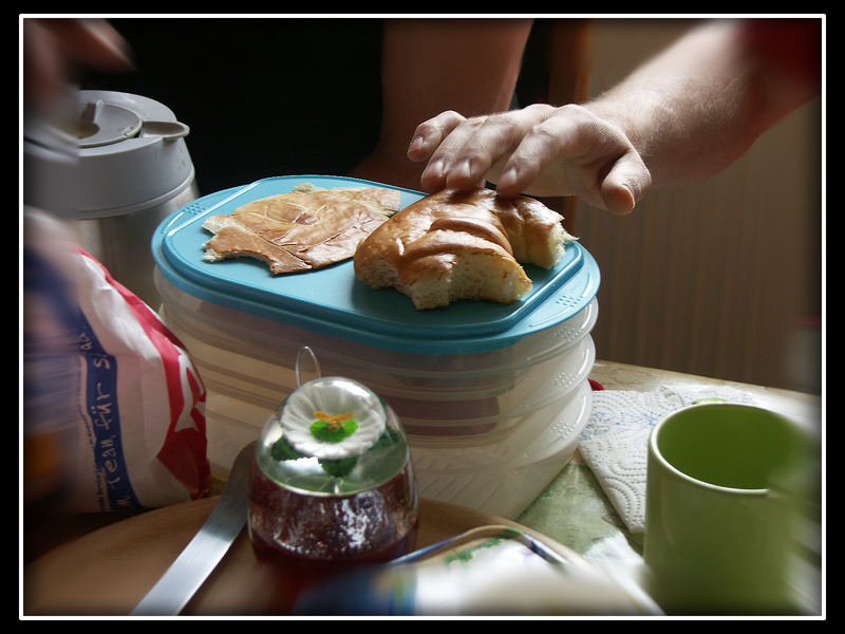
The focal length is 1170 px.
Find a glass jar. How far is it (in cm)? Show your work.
Location: (332, 481)
Edge pixels: (323, 570), (342, 377)
Size in the image = √((342 - 323)² + (570 - 377)²) = 194 px
Physical size ≈ 8.9 cm
Depth = focal length · physical size / size in the image = 1170 · 8.9 / 194 = 53.7 cm
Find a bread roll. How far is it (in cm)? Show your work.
Location: (462, 247)
Edge pixels: (354, 262), (571, 237)
Size in the image = √((571 - 354)² + (262 - 237)²) = 218 px
Physical size ≈ 12.6 cm
Depth = focal length · physical size / size in the image = 1170 · 12.6 / 218 = 67.6 cm
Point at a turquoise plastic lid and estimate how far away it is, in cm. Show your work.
Location: (352, 295)
Edge pixels: (152, 250), (580, 311)
Size in the image = √((580 - 152)² + (311 - 250)²) = 432 px
Physical size ≈ 24.7 cm
Depth = focal length · physical size / size in the image = 1170 · 24.7 / 432 = 66.9 cm
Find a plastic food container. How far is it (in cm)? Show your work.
Location: (390, 353)
Edge pixels: (158, 286), (586, 413)
Size in the image = √((586 - 158)² + (413 - 286)²) = 446 px
Physical size ≈ 25.4 cm
Depth = focal length · physical size / size in the image = 1170 · 25.4 / 446 = 66.6 cm
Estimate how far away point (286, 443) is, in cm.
54.0
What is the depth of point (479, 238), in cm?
66.7
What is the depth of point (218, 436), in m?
0.69
